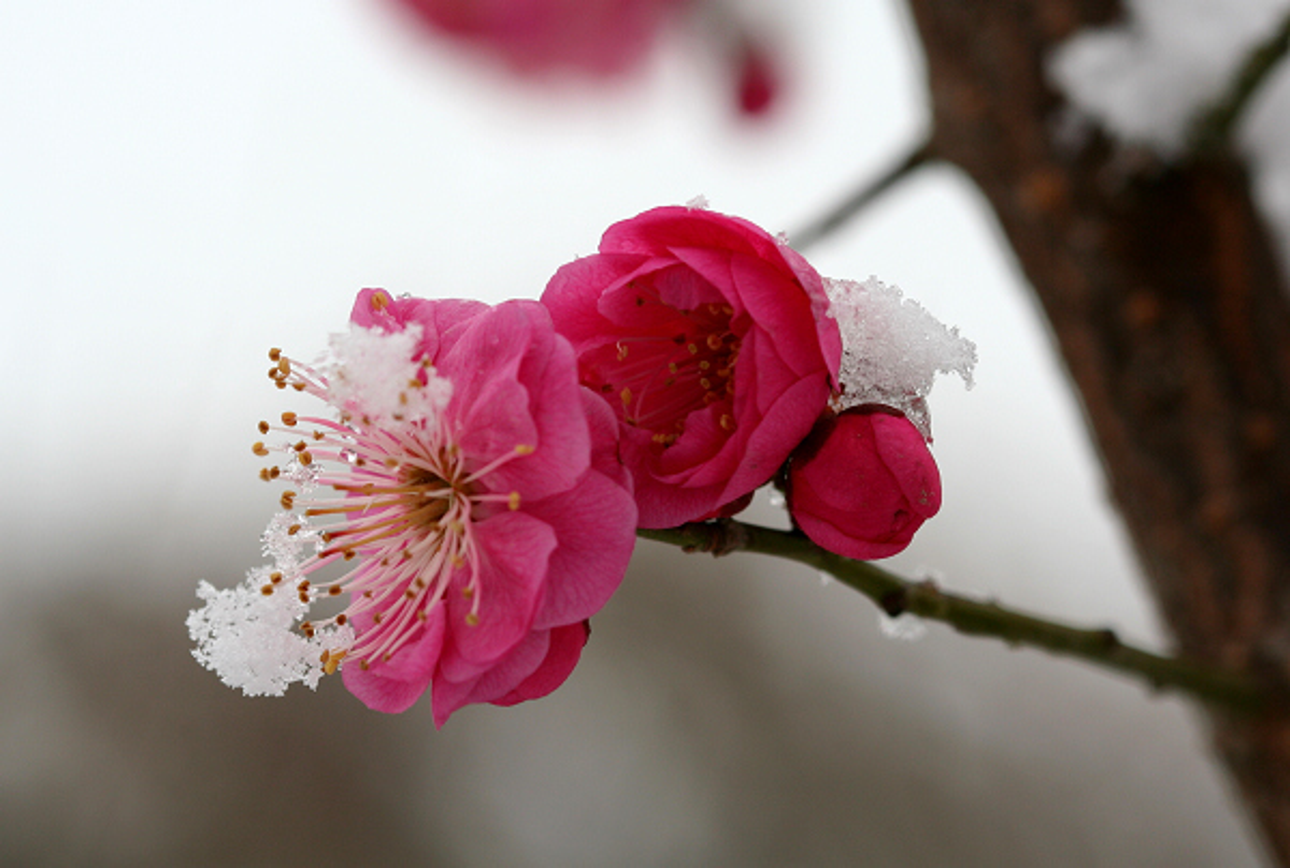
Prompt: what depth is the pink petal at x=519, y=400 at
In centimetres, please.
Response: 6.8

Prompt: Checking: how far is the flower center at x=375, y=518 from my camera right now? In centimetres, please.
Response: 7.9

Prompt: What's the range from the camera to the point at x=542, y=503? In centimetres, please.
Response: 7.2

